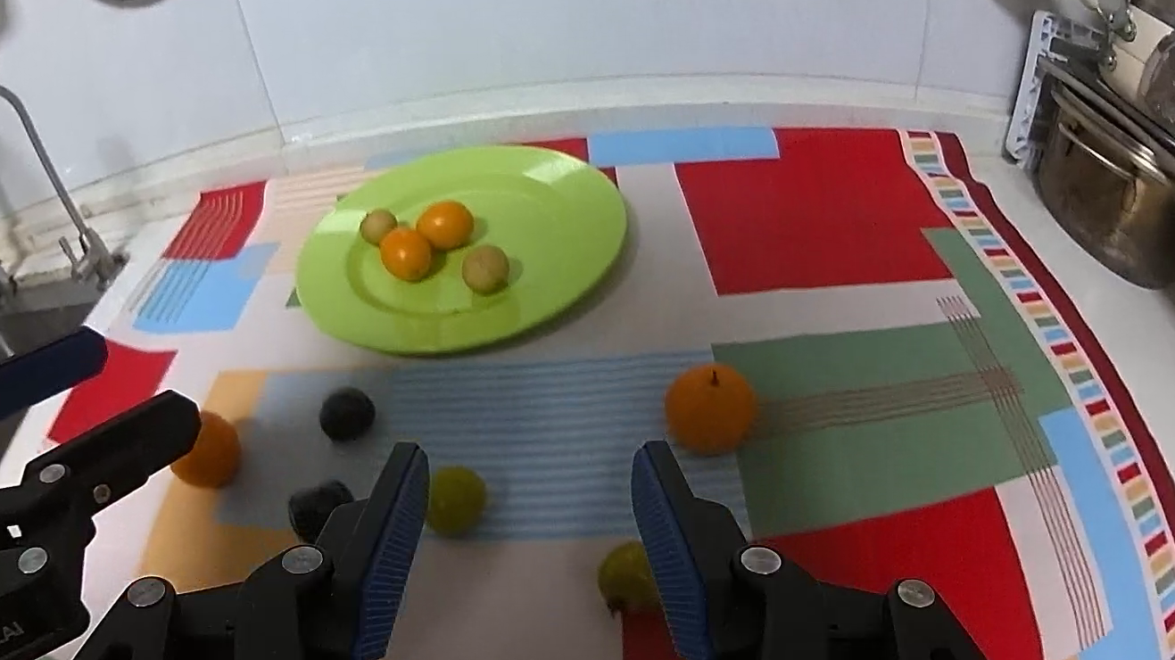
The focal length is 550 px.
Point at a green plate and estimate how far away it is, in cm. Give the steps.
Location: (554, 211)
Edges: (297, 290), (624, 208)
Apparent size = √((624 - 297)² + (290 - 208)²) = 337 px
Actual size ≈ 21.5 cm
Distance from the camera = focal length × actual size / apparent size = 550 × 21.5 / 337 = 35.1 cm
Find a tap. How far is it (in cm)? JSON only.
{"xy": [98, 263], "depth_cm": 43.4}
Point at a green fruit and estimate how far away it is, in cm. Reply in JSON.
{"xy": [455, 493], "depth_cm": 20.8}
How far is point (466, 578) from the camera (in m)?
0.20
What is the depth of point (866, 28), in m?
0.35
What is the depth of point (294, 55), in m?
0.40
